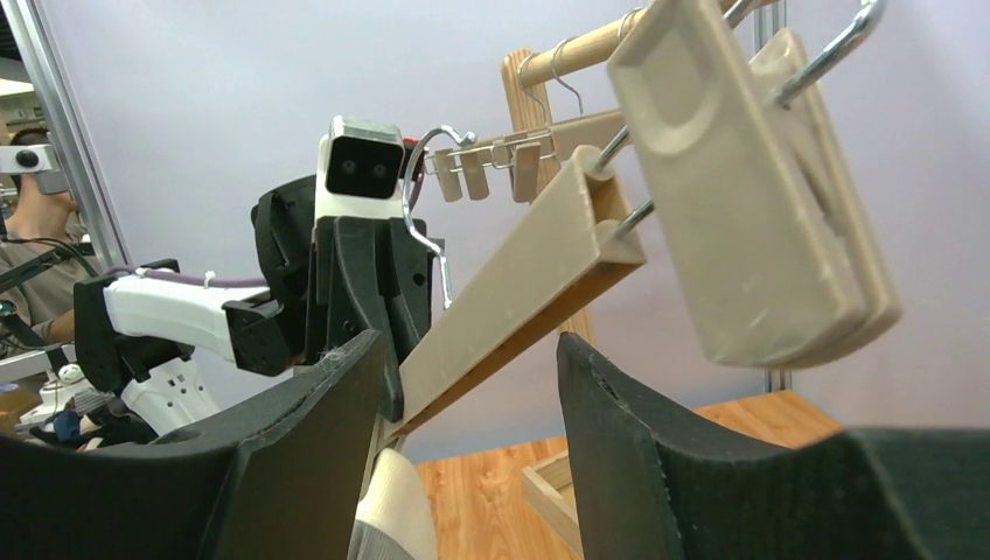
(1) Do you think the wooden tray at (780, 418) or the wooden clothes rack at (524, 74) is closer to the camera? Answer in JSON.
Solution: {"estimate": "wooden clothes rack"}
